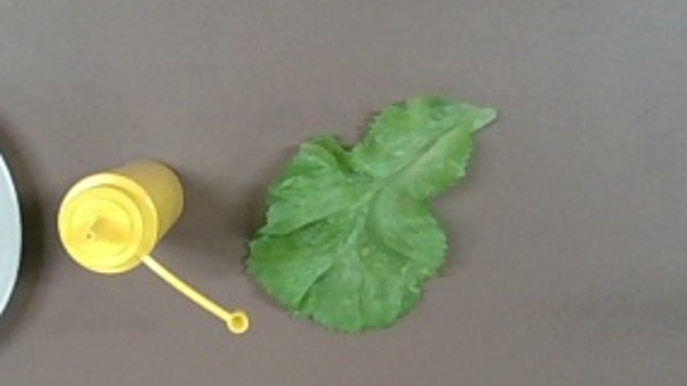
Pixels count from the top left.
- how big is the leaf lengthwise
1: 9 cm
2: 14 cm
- 2
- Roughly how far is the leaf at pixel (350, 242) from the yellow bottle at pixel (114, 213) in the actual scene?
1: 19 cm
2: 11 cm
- 1
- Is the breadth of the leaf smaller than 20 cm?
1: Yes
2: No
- 1
